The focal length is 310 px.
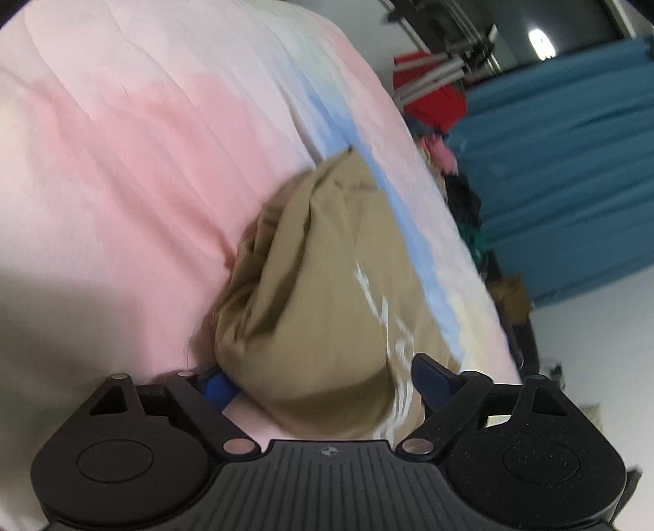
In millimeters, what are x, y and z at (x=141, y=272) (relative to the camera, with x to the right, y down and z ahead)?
(-81, -4, 112)

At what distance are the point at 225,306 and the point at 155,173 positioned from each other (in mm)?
77

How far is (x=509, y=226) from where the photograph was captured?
5.545ft

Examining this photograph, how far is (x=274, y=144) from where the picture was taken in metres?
0.218

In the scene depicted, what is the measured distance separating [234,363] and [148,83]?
168 millimetres

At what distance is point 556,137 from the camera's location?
122.2 cm

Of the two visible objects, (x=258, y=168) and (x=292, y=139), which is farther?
(x=292, y=139)

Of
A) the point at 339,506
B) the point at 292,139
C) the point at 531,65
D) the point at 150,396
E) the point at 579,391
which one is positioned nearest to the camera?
the point at 339,506

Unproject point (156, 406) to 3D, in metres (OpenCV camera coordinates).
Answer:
(-0.055, 0.039, 0.078)

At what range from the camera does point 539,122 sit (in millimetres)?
1208

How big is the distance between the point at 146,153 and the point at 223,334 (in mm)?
101

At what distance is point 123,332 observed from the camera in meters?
0.099

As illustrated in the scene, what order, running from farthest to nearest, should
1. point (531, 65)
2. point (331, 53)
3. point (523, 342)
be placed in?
1. point (523, 342)
2. point (531, 65)
3. point (331, 53)

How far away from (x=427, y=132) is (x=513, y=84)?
60.2cm

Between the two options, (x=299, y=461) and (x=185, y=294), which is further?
(x=185, y=294)

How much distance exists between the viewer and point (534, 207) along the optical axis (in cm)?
155.0

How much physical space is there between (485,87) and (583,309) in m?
1.690

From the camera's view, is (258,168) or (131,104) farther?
(258,168)

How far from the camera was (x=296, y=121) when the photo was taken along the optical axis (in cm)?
25.6

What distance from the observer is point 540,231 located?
1.616 m

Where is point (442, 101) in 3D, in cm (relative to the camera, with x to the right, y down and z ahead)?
(49.8, -81.0, 111.3)

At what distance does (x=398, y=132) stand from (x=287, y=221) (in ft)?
1.719

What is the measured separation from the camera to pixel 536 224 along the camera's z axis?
1.610 meters
